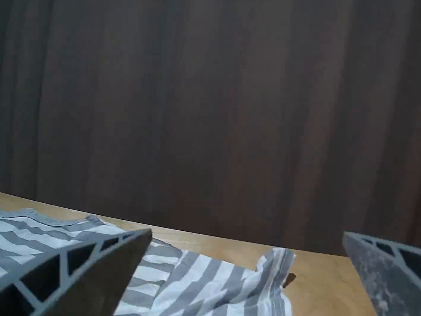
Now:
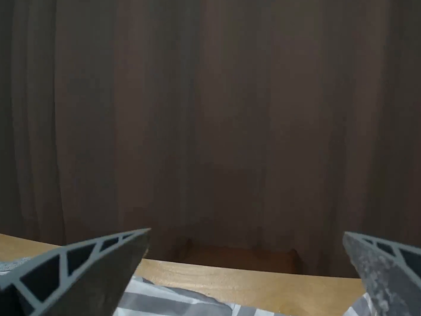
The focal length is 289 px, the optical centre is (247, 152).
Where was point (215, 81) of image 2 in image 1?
[192, 84]
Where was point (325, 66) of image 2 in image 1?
[288, 83]
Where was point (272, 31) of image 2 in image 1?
[246, 47]
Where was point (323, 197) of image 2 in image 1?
[277, 196]
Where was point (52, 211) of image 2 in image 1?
[27, 187]
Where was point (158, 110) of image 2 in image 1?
[137, 104]
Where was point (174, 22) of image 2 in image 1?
[160, 28]
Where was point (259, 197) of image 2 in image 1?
[220, 191]
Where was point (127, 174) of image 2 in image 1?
[102, 159]
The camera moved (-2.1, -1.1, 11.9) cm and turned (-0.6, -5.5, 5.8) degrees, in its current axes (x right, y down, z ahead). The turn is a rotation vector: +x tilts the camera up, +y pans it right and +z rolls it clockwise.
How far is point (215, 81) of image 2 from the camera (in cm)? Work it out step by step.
Match in image 1: (192, 84)
Lens distortion: small
With the camera's turn undone = (192, 84) rotated by (0.6, 5.5, -5.8) degrees = (214, 86)
Shift in y = 86 - 81 = 5 px, too small to triangulate
Depth: about 86.2 cm
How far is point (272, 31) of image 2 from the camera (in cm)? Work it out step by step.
Match in image 1: (246, 47)
Lens distortion: small
With the camera's turn undone = (246, 47) rotated by (0.6, 5.5, -5.8) degrees = (263, 43)
Shift in y = 43 - 31 = 12 px
Pixels from centre = 43 - 152 = -109 px
Depth = (focal length * move down - pixels from centre * move ahead) / shift = (289 * (-1.1) - (-109) * 11.9) / 12 = (-317.9 - (-1297.1)) / 12 = 979.2 / 12 = 81.6 cm
